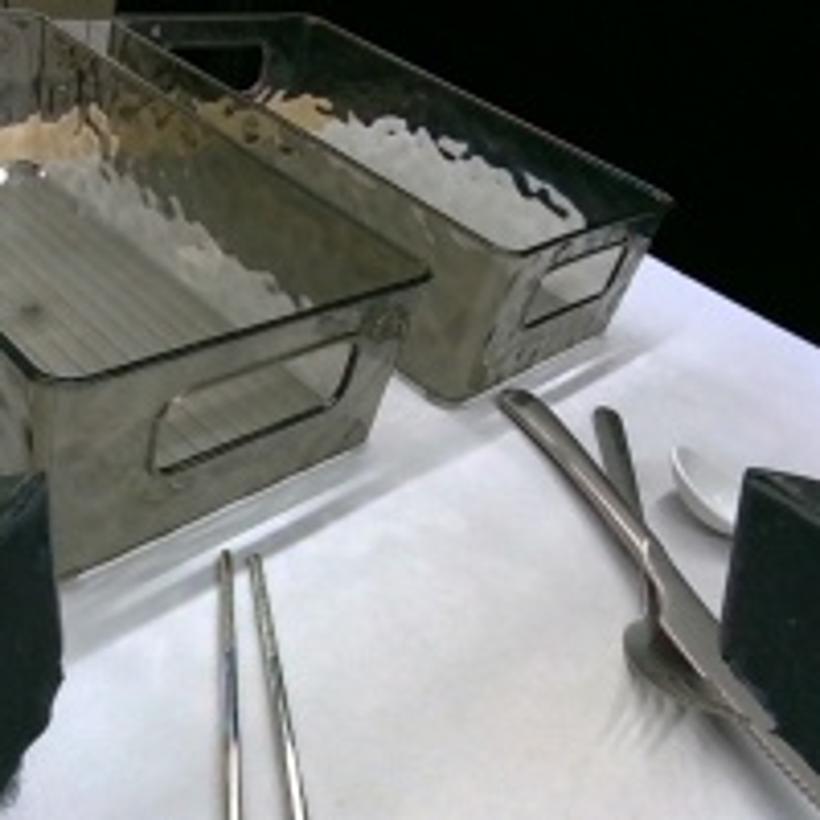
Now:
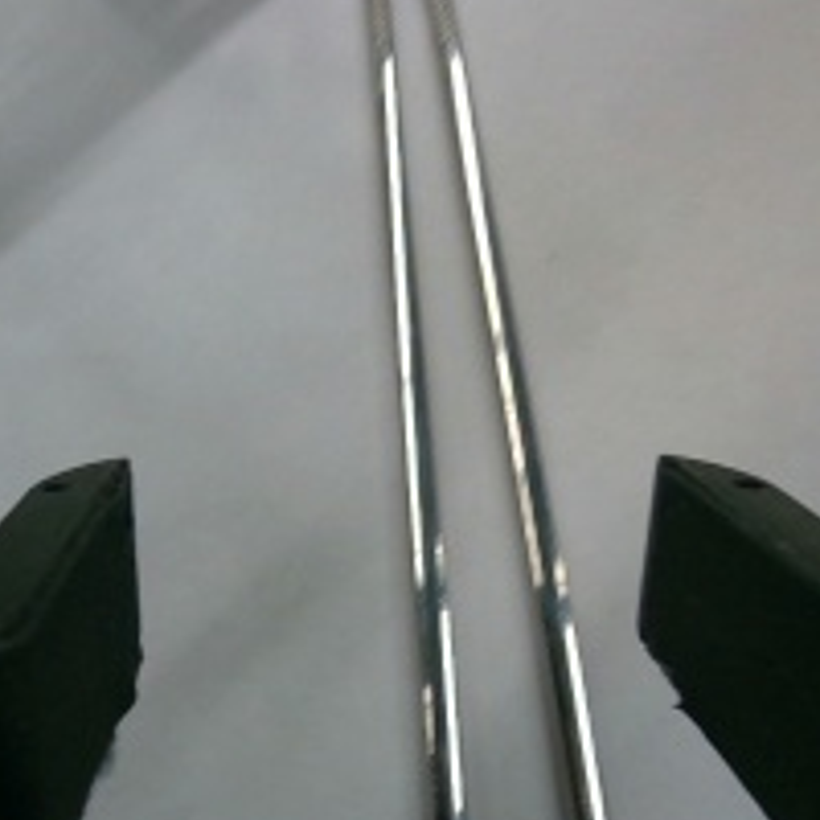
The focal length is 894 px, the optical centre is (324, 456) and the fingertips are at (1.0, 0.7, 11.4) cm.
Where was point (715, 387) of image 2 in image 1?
out of view
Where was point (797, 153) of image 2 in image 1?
[501, 748]
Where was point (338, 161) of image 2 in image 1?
[193, 722]
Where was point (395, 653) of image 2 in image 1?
out of view
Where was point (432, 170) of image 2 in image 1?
[260, 733]
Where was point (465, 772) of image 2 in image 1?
out of view
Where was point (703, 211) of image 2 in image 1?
[444, 779]
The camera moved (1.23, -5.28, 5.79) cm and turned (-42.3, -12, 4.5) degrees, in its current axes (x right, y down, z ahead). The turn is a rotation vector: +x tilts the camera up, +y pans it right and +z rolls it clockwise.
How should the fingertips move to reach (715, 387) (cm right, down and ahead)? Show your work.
Same point in image 1: out of view, so can't triangulate
Estimated depth ≈ 16.7 cm
Right of the camera = (x − centre x) × depth / focal length = (715 − 324) × 16.7 / 894 = 7.3 cm
Down from the camera = (y − centre y) × depth / focal length = (387 − 456) × 16.7 / 894 = -1.3 cm
Offset = (right, down, depth) − fingertips = (7.3, -1.3, 16.7) − (1.0, 0.7, 11.4) = (6.3, -2.0, 5.3) cm
If I closed now, would that point be between the fingertips? no
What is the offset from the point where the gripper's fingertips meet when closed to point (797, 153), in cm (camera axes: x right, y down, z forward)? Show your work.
Same point in image 1: (501, 748)
Lens distortion: small
With the camera's turn undone = (501, 748) rotated by (42.3, 12, -4.5) degrees = (727, 22)
Shift in y = 22 − 153 = -131 px
Pixels from centre = 22 − 456 = -434 px
Depth = (focal length × move down − pixels from centre × move ahead) / shift = (894 × (-5.28) − (-434) × 5.79) / (-131) = (-4720.32 − (-2512.86)) / (-131) = -2207.46 / (-131) = 16.9 cm
Right of the camera = (x − centre x) × depth / focal length = (797 − 324) × 16.9 / 894 = 8.9 cm
Down from the camera = (y − centre y) × depth / focal length = (153 − 456) × 16.9 / 894 = -5.7 cm
Offset = (right, down, depth) − fingertips = (8.9, -5.7, 16.9) − (1.0, 0.7, 11.4) = (7.9, -6.4, 5.5) cm
If I closed now, would that point be between the fingertips? no
